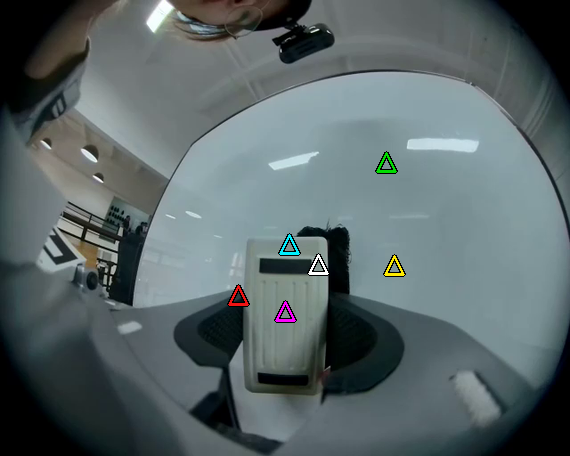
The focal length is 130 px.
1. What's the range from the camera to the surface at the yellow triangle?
101mm
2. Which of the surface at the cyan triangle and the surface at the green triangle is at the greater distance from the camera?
the surface at the green triangle
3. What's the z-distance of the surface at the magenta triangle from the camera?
59mm
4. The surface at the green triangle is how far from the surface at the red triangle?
201mm
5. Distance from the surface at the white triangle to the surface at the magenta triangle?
29mm
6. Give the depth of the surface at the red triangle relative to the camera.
63mm
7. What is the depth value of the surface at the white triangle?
67mm
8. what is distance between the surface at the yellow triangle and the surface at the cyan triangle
106mm
